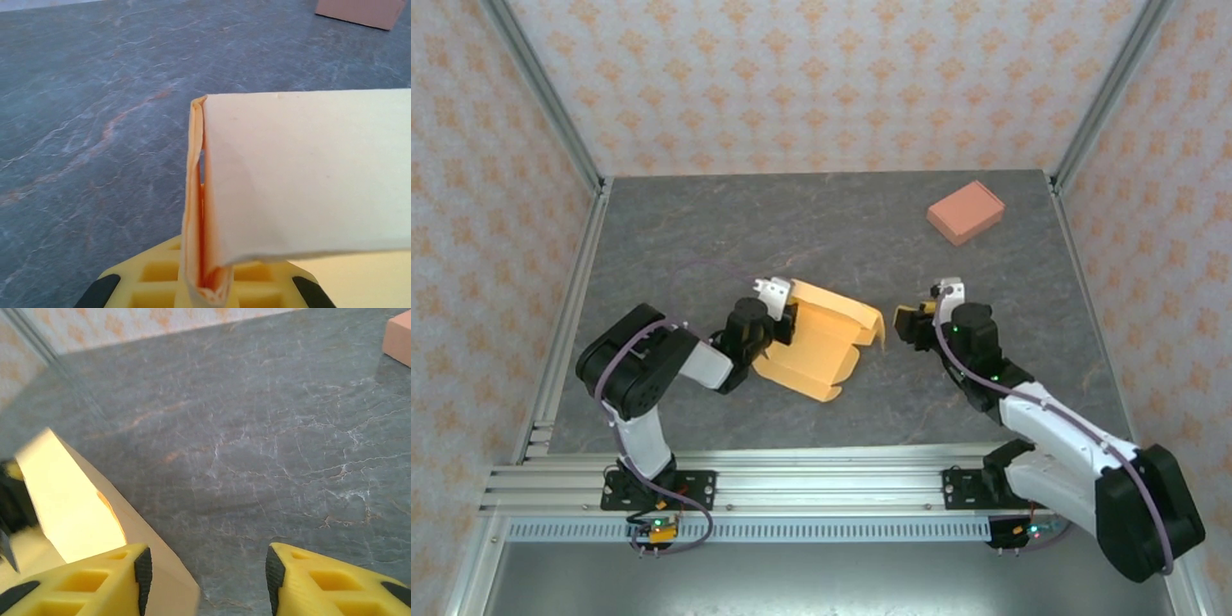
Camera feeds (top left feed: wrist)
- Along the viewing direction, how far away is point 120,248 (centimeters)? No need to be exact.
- Point 120,248 has a depth from the camera of 14cm.
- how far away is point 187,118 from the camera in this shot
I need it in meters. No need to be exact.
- Point 187,118 sits 0.21m from the camera.
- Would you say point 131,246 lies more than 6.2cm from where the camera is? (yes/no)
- Yes.
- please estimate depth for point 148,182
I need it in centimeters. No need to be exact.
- The range from the camera to point 148,182 is 17cm.
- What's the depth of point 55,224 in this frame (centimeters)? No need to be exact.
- Along the camera's viewing axis, point 55,224 is 14cm out.
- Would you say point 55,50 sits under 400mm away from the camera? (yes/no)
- Yes.
